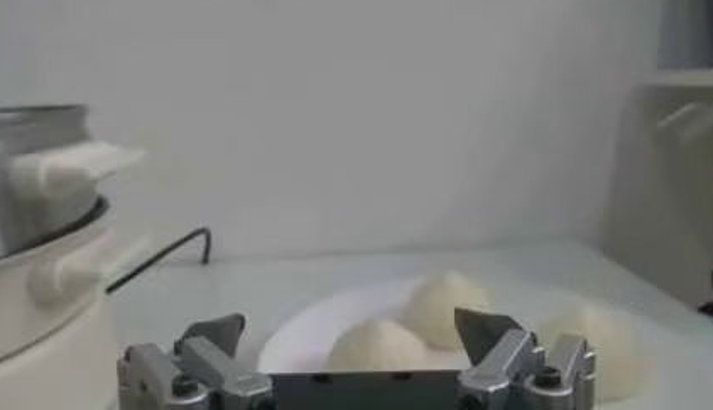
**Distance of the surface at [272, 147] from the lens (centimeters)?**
Depth: 69 centimeters.

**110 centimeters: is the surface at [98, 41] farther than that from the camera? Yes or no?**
no

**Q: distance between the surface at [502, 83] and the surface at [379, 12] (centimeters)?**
Roughly 18 centimeters.

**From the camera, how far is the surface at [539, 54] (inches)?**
The surface at [539, 54] sits about 28 inches away.

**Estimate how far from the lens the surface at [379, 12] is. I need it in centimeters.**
The depth is 67 centimeters.

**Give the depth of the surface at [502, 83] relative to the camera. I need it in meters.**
Looks like 0.70 meters.

